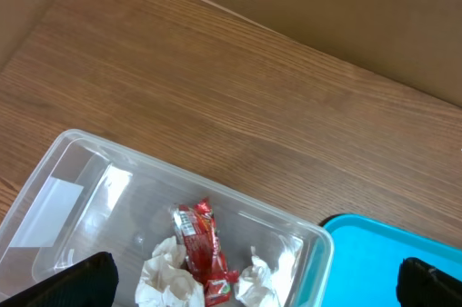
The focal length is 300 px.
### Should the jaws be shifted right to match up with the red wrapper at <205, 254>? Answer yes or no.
no

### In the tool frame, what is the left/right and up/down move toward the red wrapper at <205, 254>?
2.5 inches left, then 7.1 inches down

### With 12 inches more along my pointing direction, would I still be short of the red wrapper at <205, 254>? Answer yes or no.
no

